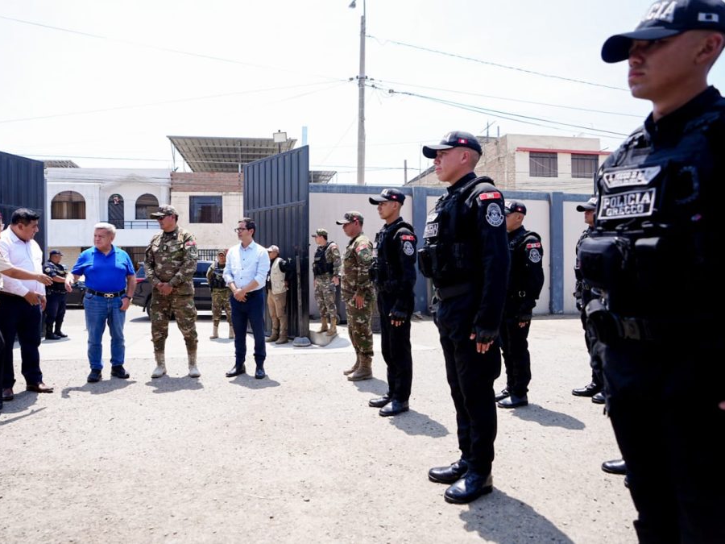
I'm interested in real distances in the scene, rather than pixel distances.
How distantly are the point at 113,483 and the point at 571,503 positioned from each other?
8.91 ft

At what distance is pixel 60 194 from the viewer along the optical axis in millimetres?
25504

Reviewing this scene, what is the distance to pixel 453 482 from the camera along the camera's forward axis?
10.0 ft

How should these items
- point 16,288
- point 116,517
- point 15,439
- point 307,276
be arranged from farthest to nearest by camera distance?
point 307,276
point 16,288
point 15,439
point 116,517

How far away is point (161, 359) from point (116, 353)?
53 centimetres

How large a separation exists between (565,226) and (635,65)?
12.9 meters

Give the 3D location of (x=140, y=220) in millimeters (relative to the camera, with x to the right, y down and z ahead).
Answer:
(-11683, -2711, 25807)

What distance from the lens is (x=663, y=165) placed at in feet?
5.05

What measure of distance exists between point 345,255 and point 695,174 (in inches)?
179

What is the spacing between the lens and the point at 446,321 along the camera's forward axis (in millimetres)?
2929

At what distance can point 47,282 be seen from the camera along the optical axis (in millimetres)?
4709

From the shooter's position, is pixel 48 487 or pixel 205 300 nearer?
pixel 48 487

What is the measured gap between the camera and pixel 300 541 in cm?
240

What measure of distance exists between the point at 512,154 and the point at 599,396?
1168 inches

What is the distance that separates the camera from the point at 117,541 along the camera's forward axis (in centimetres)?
238

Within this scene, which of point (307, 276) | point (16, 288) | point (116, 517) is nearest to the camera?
point (116, 517)

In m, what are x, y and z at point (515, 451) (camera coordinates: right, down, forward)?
(1.09, 1.29, 3.60)

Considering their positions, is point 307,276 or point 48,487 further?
point 307,276

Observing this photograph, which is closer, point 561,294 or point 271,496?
point 271,496

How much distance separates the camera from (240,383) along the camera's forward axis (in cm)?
568

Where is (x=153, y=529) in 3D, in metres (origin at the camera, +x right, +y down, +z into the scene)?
(-1.06, 1.31, 2.50)

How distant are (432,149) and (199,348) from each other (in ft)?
20.3

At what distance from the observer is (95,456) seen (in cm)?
347
